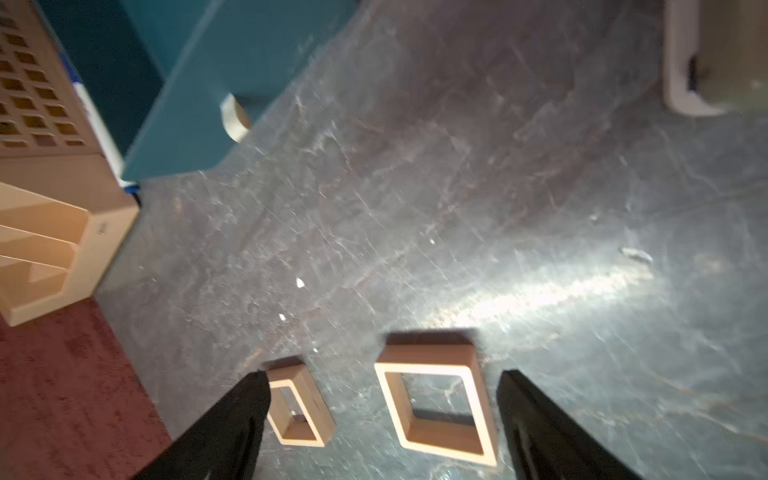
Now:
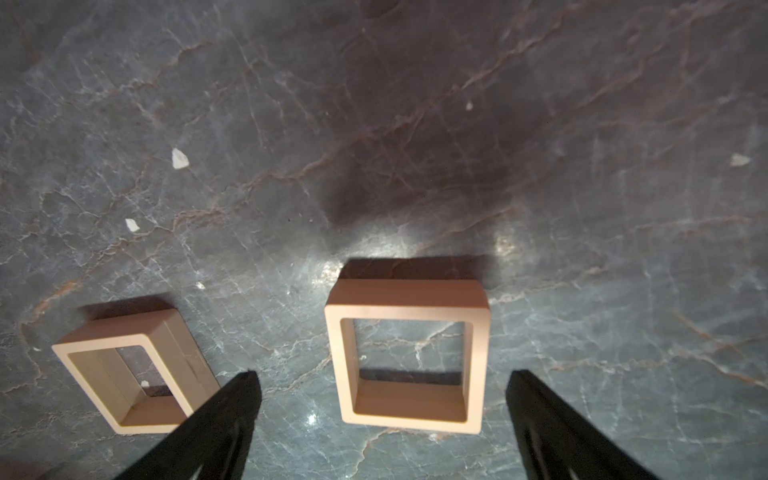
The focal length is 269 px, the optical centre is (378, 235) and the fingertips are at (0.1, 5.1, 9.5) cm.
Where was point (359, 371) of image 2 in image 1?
[412, 410]
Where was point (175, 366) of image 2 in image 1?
[306, 401]
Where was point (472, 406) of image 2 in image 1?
[482, 440]
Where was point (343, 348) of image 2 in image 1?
[390, 391]
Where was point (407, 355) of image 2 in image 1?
[441, 400]
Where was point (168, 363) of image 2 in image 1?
[303, 399]
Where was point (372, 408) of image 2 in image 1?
[420, 438]
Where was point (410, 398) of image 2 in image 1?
[447, 434]
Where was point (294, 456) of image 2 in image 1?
[384, 478]
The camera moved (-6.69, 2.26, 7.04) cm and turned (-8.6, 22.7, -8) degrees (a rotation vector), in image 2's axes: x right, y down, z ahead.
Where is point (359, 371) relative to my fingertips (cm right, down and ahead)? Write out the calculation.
Match in image 1: (412, 410)
Lens distortion: small
Without the rotation = (412, 410) rotated by (8.6, -22.7, 8) degrees = (284, 359)
Disparity in x = 284 − 359 = -75 px
Pixels from centre = 284 − 378 = -94 px
Depth = (focal length × move right − pixels from centre × move ahead) / disparity = (269 × (-6.69) − (-94) × 7.04) / (-75) = (-1799.61 − (-661.76)) / (-75) = -1137.85 / (-75) = 15.2 cm
Right of the camera ≈ -1.1 cm
Down from the camera ≈ 7.2 cm
Offset = (right, down, depth) − fingertips = (-1.1, 7.2, 15.2) − (0.1, 5.1, 9.5) = (-1.2, 2.1, 5.7) cm
Between the fingers? no
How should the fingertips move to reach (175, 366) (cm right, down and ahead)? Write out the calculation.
Match in image 1: (306, 401)
Lens distortion: small, but non-square pixels can throw off triangulation
Estimated depth ≈ 14.9 cm
Right of the camera ≈ -11.3 cm
Down from the camera ≈ 6.8 cm
Offset = (right, down, depth) − fingertips = (-11.3, 6.8, 14.9) − (0.1, 5.1, 9.5) = (-11.4, 1.7, 5.4) cm
Between the fingers? no
